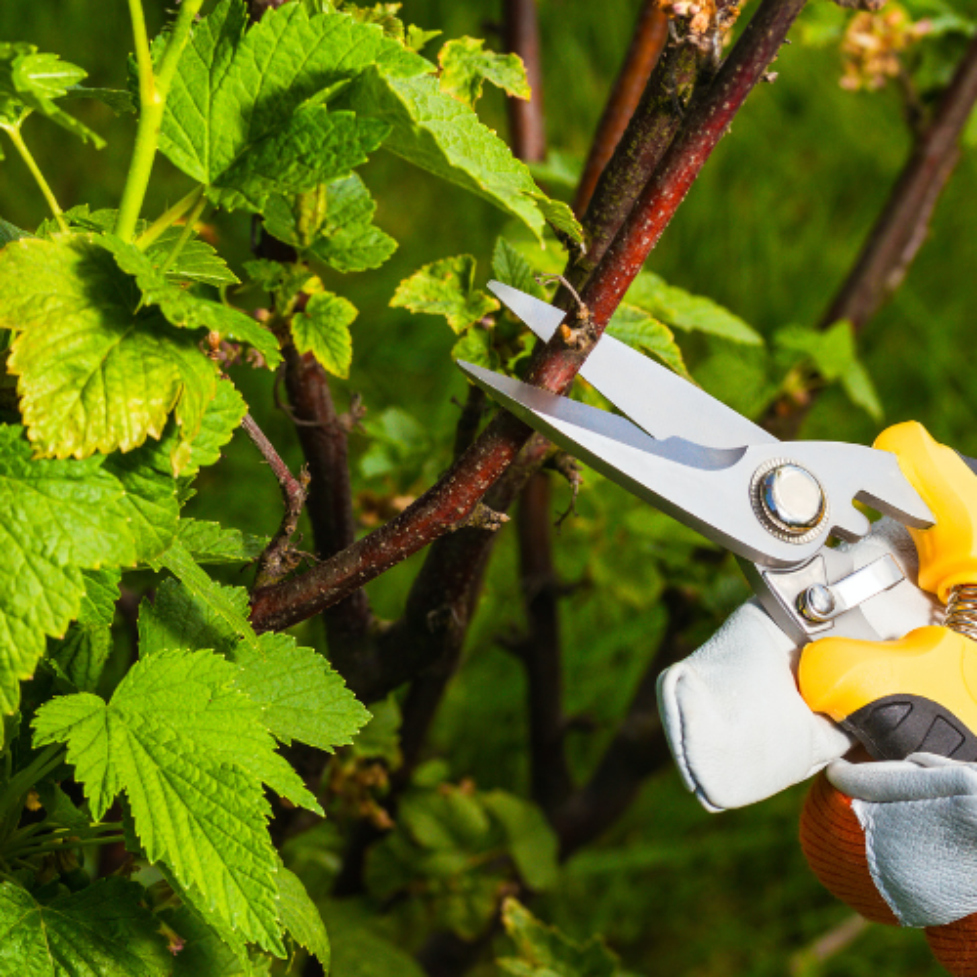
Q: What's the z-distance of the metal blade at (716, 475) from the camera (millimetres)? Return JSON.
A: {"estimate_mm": 350}
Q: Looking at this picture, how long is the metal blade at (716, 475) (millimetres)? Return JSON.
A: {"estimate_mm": 94}
